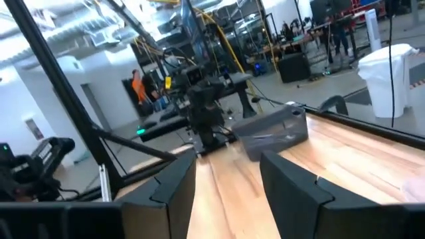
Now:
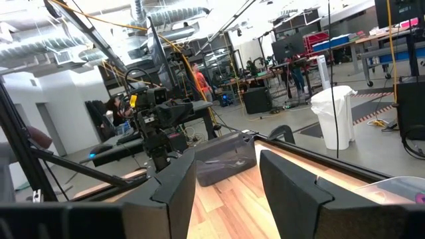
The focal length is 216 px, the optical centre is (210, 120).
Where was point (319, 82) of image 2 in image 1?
[366, 42]
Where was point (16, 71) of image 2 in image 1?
[61, 56]
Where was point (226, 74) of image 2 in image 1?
[259, 42]
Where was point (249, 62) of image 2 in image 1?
[284, 25]
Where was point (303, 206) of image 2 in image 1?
on the gripper
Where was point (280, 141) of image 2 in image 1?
[333, 113]
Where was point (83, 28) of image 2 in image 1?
[115, 7]
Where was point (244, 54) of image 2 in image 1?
[277, 18]
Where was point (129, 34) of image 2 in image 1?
[157, 8]
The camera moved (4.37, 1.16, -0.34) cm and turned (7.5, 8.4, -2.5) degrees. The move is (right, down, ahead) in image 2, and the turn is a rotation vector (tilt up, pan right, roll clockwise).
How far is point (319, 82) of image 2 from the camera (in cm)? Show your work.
In image 1: (366, 42)
Lens distortion: small
Corrected for the turn = (366, 42) rotated by (-7.5, -8.4, 2.5) degrees = (320, 83)
Shift in x = 320 - 319 = 1 px, too small to triangulate
Estimated depth: about 490.0 cm
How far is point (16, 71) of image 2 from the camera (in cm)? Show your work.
In image 1: (61, 56)
Lens distortion: small
Corrected for the turn = (61, 56) rotated by (-7.5, -8.4, 2.5) degrees = (18, 72)
Shift in x = 18 - 16 = 2 px, too small to triangulate
Estimated depth: about 471.4 cm
